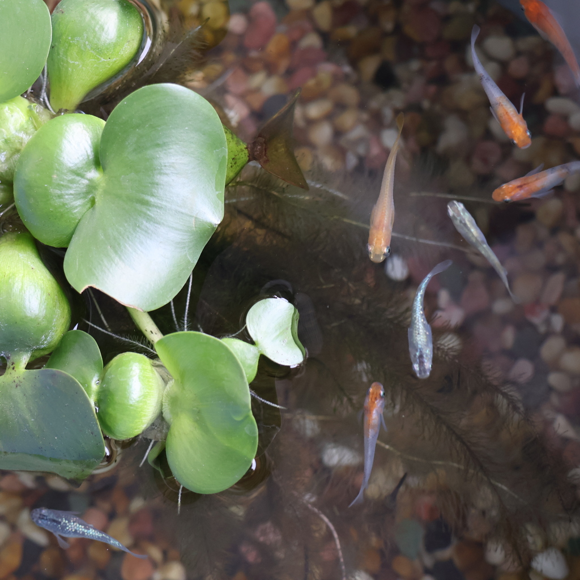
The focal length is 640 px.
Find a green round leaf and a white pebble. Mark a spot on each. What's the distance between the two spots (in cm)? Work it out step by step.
Green round leaf: at (151, 197), depth ~ 12.2 cm
White pebble: at (340, 456), depth ~ 15.0 cm
Offset across the image ~ 6.8 cm
Depth offset = 15.0 - 12.2 = 2.8 cm
Total distance = sqrt(offset across the image**2 + depth offset**2) = sqrt(6.8**2 + 2.8**2) = 7.4 cm
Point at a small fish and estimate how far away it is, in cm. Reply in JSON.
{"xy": [385, 207], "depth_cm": 14.6}
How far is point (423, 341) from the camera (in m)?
0.147
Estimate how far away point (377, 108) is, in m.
0.159
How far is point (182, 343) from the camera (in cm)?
12.0
